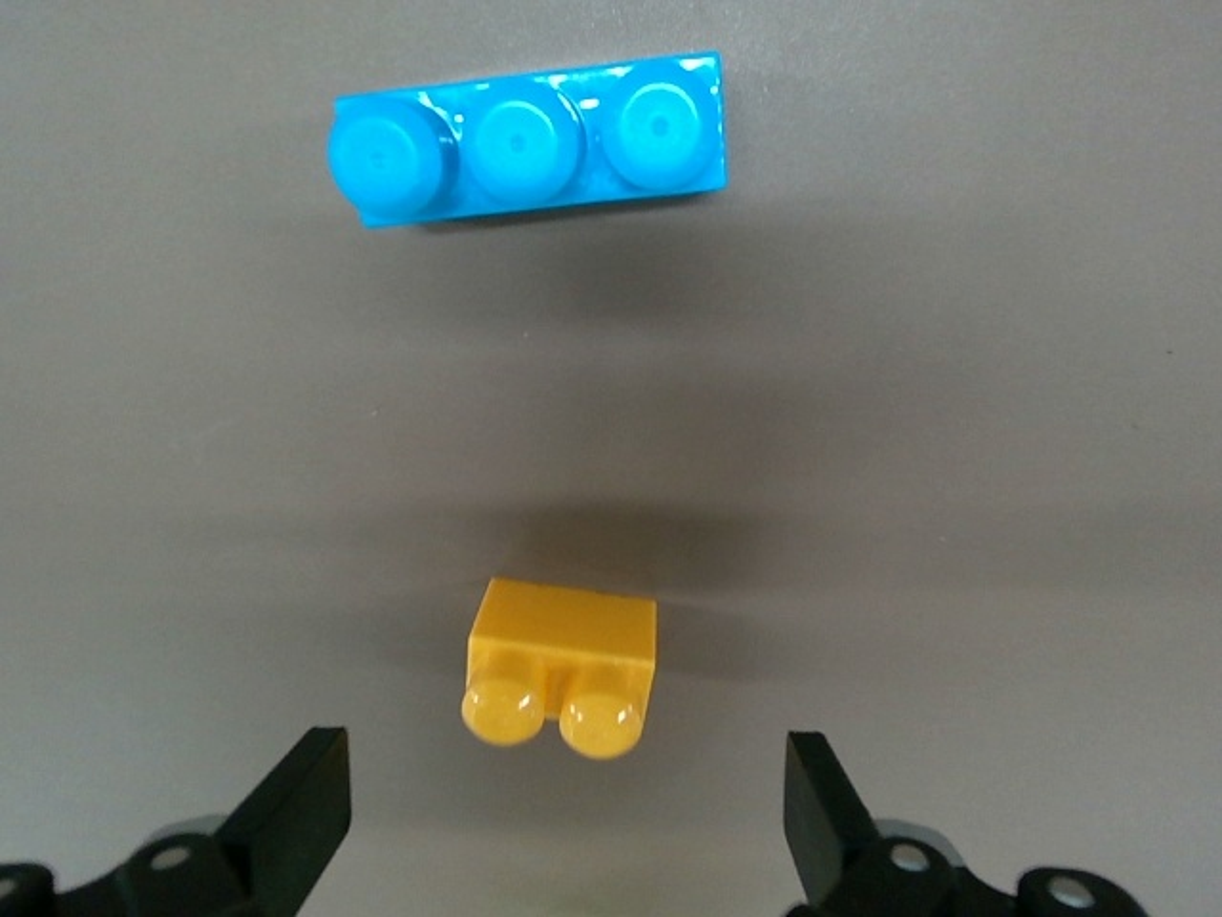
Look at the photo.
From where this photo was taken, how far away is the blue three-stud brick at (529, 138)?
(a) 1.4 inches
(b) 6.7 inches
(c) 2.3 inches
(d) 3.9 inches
(b)
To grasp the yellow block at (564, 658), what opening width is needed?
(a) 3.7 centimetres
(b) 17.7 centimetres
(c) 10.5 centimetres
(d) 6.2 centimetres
(d)
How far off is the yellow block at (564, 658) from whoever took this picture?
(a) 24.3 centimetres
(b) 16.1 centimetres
(a)
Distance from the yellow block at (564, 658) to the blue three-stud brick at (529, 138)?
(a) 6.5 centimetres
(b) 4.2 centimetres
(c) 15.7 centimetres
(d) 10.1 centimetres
(c)
